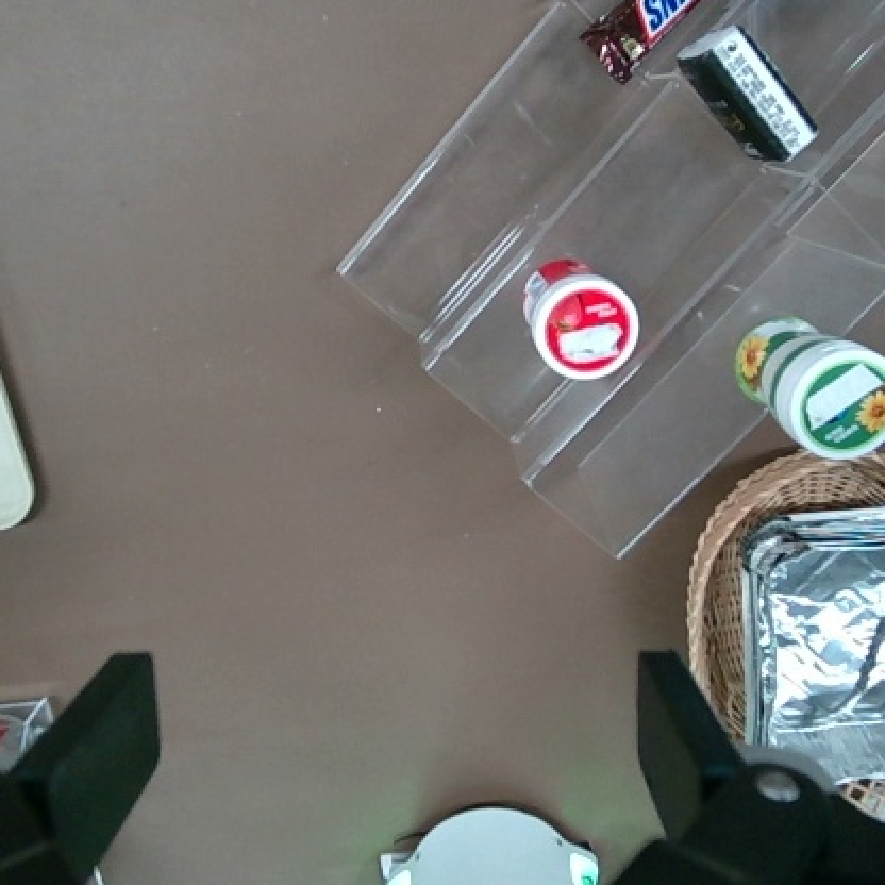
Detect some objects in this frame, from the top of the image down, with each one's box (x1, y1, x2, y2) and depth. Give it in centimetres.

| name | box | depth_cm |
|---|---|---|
| chocolate bar | [679, 28, 817, 162] | 40.6 |
| red white cup | [523, 257, 638, 381] | 39.1 |

